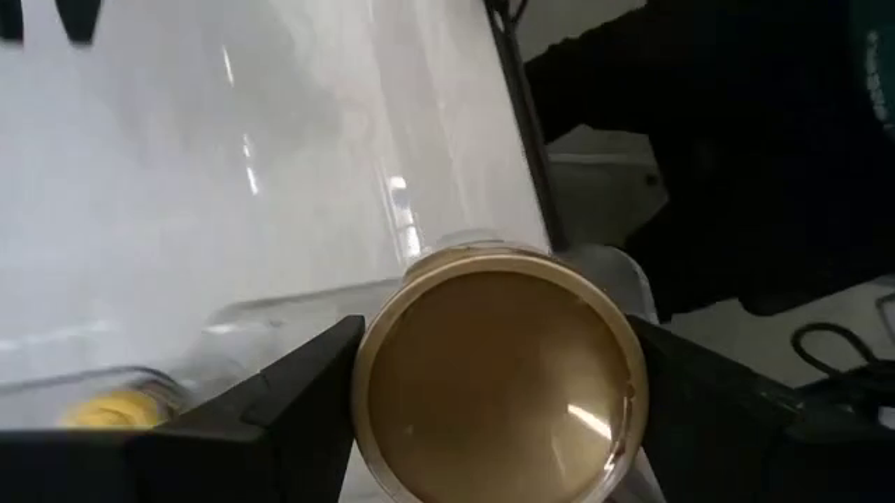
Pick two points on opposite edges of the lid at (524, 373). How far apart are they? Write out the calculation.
Physical size ≈ 5.7 cm
Edge pixels: (354, 373), (646, 373)
Size in the image = 646 − 354 = 292 px
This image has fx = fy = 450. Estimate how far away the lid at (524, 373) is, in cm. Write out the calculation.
Depth = focal length × physical size / size in the image = 450 × 5.7 / 292 = 8.8 cm
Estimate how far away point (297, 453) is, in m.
0.067
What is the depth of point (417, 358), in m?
0.092
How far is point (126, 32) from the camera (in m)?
0.335
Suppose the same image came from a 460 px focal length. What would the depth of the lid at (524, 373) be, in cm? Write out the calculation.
Depth = focal length × physical size / size in the image = 460 × 5.7 / 292 = 9.0 cm
